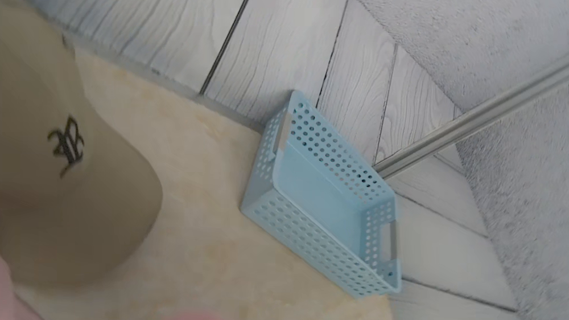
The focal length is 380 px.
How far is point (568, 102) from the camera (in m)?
0.696
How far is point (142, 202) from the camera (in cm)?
39.0
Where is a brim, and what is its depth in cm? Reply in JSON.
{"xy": [63, 242], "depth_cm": 32.0}
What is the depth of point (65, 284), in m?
0.324
